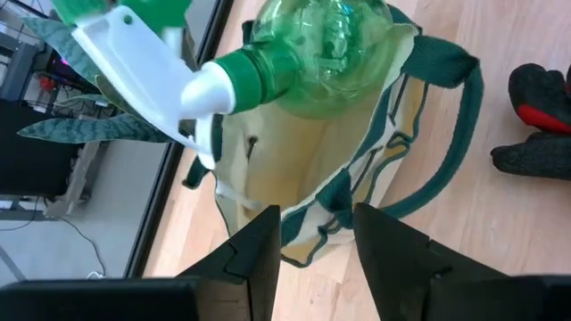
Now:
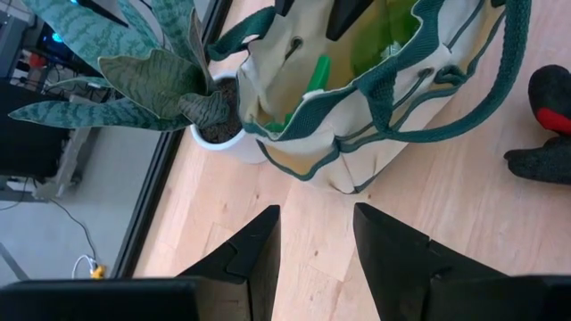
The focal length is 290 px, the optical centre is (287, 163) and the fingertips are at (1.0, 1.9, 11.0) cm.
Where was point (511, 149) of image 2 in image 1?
[497, 146]
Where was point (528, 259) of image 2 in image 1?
[520, 252]
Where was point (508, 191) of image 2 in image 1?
[497, 186]
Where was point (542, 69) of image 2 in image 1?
[520, 67]
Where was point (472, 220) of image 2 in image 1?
[464, 217]
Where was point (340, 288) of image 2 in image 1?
[339, 290]
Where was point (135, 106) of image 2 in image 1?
[135, 120]
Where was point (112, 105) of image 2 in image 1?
[114, 120]
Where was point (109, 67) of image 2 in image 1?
[106, 84]
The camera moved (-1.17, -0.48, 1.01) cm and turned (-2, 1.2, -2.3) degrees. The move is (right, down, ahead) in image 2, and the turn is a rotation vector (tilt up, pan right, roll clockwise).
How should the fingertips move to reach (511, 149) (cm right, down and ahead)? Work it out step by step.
Same point in image 1: (497, 146)
Lens distortion: small
With the camera's turn undone = (497, 146) rotated by (2, -1.2, 2.3) degrees = (489, 144)
Disparity in x = 489 - 511 = -22 px
Pixels from centre = 489 - 287 = 202 px
Depth = (focal length * move right - pixels from centre * move ahead) / disparity = (290 * (-1.17) - 202 * 1.01) / (-22) = (-339.3 - 204.02) / (-22) = -543.32 / (-22) = 24.7 cm
Right of the camera ~ 19.3 cm
Down from the camera ~ -1.2 cm
From the fingertips = (right, down, depth) - fingertips = (19.3, -1.2, 24.7) - (1.0, 1.9, 11.0) = (18.3, -3.1, 13.7) cm
Between the fingers? no
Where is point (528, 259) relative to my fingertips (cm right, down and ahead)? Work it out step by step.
Same point in image 1: (520, 252)
Lens distortion: small
With the camera's turn undone = (520, 252) rotated by (2, -1.2, 2.3) degrees = (504, 249)
Disparity in x = 504 - 528 = -24 px
Pixels from centre = 504 - 287 = 217 px
Depth = (focal length * move right - pixels from centre * move ahead) / disparity = (290 * (-1.17) - 217 * 1.01) / (-24) = (-339.3 - 219.17) / (-24) = -558.47 / (-24) = 23.3 cm
Right of the camera ~ 19.6 cm
Down from the camera ~ 7.8 cm
From the fingertips = (right, down, depth) - fingertips = (19.6, 7.8, 23.3) - (1.0, 1.9, 11.0) = (18.6, 5.9, 12.3) cm
Between the fingers? no
